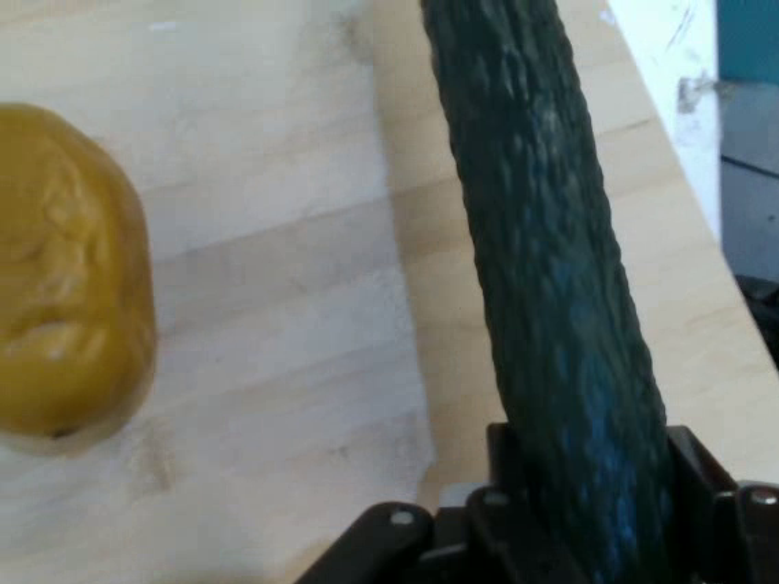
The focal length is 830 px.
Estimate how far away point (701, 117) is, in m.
0.316
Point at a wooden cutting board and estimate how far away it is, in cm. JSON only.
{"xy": [276, 344], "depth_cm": 26.2}
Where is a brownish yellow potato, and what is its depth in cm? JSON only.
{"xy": [62, 281], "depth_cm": 20.5}
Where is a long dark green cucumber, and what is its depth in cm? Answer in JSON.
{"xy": [549, 274], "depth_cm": 16.6}
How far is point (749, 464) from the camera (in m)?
0.267
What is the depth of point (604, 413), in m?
0.159
